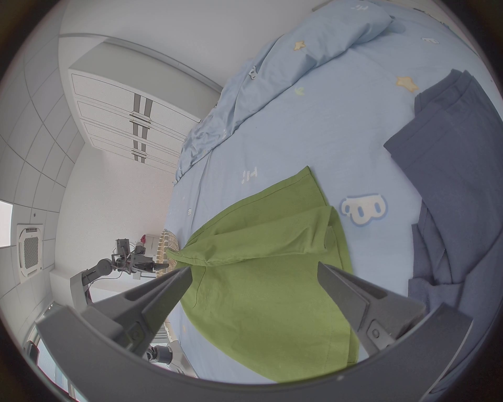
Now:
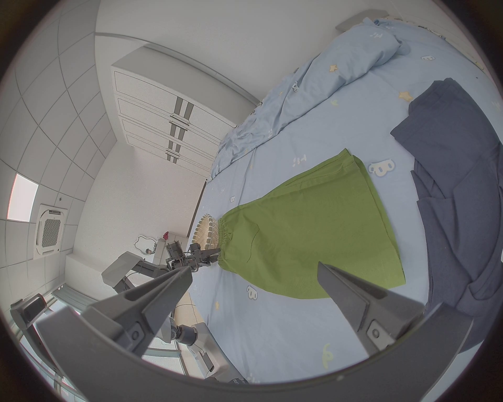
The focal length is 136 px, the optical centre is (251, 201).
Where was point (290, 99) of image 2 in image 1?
[246, 89]
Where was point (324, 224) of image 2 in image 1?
[269, 283]
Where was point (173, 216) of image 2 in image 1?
[148, 218]
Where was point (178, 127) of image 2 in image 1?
[139, 126]
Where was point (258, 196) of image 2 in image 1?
[209, 216]
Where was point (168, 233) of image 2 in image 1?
[145, 236]
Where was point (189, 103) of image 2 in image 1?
[147, 99]
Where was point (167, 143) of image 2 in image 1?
[131, 143]
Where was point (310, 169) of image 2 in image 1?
[259, 193]
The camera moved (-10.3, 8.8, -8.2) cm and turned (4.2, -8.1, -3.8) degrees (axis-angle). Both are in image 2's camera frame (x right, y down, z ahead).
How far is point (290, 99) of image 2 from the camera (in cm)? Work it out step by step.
In image 1: (246, 89)
Lens distortion: too large to triangulate
Estimated depth ~ 46.6 cm
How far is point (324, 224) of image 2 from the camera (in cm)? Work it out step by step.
In image 1: (269, 283)
Lens distortion: too large to triangulate
Estimated depth ~ 24.5 cm
